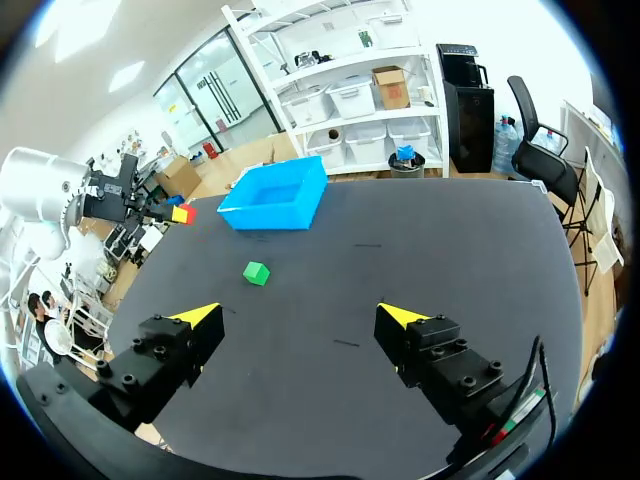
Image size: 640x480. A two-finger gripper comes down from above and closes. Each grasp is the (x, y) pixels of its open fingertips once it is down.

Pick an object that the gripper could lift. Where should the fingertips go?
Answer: [[257, 293], [261, 260]]

